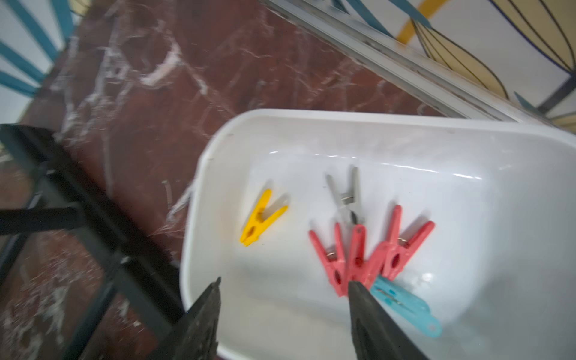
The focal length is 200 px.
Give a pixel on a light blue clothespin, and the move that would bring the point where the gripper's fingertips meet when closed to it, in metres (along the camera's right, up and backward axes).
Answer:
(405, 304), offset (0.093, -0.040, -0.060)

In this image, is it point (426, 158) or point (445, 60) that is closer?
point (426, 158)

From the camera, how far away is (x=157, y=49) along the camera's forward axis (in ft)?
0.883

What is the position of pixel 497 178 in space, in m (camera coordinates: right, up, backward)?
(0.158, -0.001, -0.148)

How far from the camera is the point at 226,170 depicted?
17.2 centimetres

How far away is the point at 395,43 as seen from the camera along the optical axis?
0.236 metres

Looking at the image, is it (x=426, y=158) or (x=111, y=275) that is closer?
(x=426, y=158)

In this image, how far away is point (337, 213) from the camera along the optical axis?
0.185m

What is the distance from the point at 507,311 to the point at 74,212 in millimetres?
395

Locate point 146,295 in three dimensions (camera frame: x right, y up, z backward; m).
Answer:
(-0.129, -0.105, -0.192)

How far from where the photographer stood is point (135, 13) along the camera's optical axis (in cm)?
28.7

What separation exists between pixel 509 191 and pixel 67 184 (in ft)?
1.437

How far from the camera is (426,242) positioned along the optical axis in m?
0.166

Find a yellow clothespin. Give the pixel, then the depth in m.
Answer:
(262, 223), 0.195 m

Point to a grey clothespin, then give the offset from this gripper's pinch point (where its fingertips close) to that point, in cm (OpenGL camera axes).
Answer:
(346, 196), offset (5.6, 3.4, -8.7)

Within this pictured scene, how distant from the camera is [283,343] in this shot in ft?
0.494

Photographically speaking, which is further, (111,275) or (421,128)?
(111,275)

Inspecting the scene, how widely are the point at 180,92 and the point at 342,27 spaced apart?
21.4 centimetres

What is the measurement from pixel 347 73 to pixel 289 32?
0.262 feet

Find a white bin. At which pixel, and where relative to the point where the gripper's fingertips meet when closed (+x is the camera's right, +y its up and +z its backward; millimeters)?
(280, 113), offset (-2, 92, -48)

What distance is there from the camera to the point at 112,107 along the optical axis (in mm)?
279
